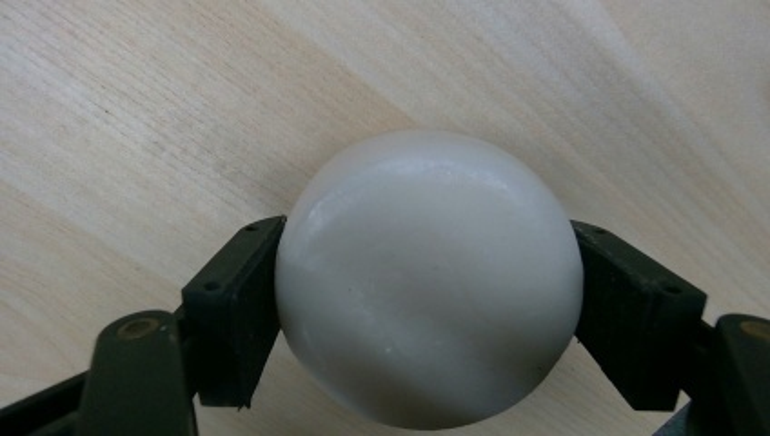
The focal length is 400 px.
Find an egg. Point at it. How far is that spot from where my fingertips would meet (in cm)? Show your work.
Where the fingertips would meet: at (415, 240), depth ≈ 11.2 cm
Egg: at (429, 267), depth ≈ 7.4 cm
Forward = object depth - fingertip depth = 7.4 - 11.2 = -3.8 cm
Right of the fingertips ≈ 0.0 cm
Down from the fingertips ≈ 0.3 cm
Total distance = √(forward² + right² + down²) = √((-3.8)² + 0.0² + 0.3²) = 3.8 cm
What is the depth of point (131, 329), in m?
0.063
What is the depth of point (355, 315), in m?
0.077
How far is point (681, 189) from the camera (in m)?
0.113
